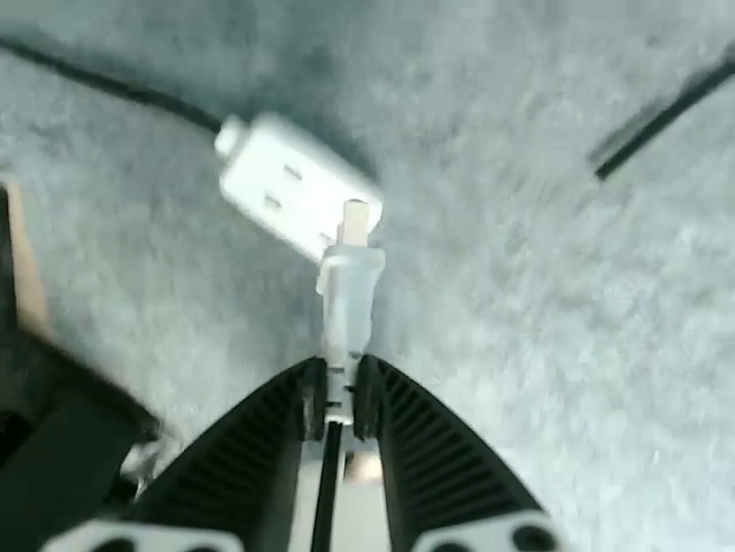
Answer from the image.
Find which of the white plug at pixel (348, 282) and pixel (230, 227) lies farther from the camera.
Looking at the white plug at pixel (348, 282) and pixel (230, 227), the one further back is pixel (230, 227).
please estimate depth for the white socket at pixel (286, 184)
By my estimate, the white socket at pixel (286, 184) is 6.5 inches from the camera.
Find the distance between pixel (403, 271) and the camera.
In camera coordinates, pixel (403, 271) has a depth of 7.8 inches.
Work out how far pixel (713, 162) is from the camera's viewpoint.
The camera sees pixel (713, 162) at a depth of 7.0 inches.
